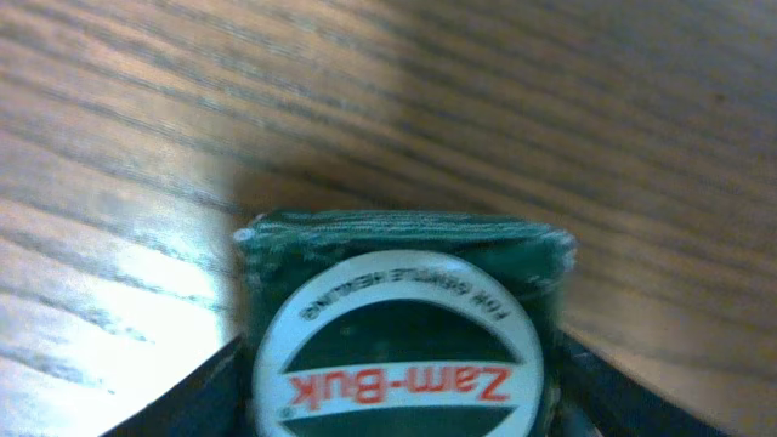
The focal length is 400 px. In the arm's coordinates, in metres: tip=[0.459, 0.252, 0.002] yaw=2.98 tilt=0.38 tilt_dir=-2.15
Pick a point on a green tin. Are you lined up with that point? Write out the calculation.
Green tin: pixel (401, 328)
Spot straight below the gripper: (384, 361)
Gap right in the image: about -0.001 m
Gap up in the image: about 0.017 m
Image right, in the arm's axes = (cos(yaw), sin(yaw)) = (cos(2.98), sin(2.98)) = (-0.987, 0.161)
Image up, in the arm's axes = (-sin(yaw), cos(yaw)) = (-0.161, -0.987)
Move = gap right * image right + gap up * image up = -0.001 * (-0.987, 0.161) + 0.017 * (-0.161, -0.987) = (-0.002, -0.017) m
Target = tip + move = (0.459, 0.252) + (-0.002, -0.017) = (0.457, 0.235) m
Distance to move = sqrt((-0.002)^2 + (-0.017)^2) = 0.017 m
Lined up (within 0.02 m)? 0.017 < 0.02, so yes
